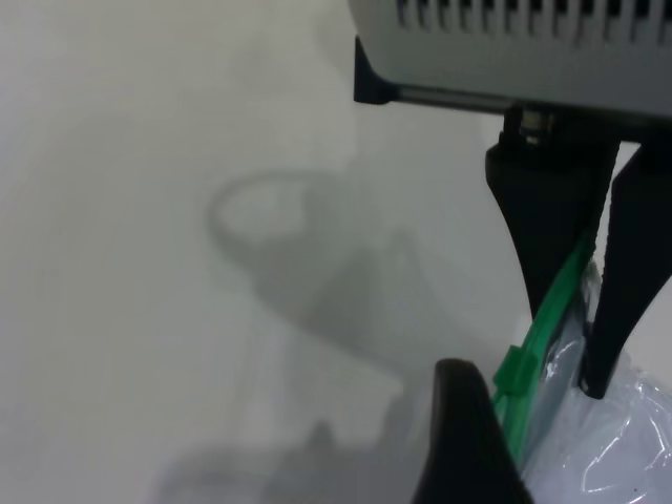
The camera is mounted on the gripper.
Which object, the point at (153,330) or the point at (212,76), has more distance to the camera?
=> point at (212,76)
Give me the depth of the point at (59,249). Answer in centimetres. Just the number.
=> 26.2
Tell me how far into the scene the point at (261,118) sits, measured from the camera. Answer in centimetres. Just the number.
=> 29.2
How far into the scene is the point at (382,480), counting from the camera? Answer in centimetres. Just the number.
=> 24.4
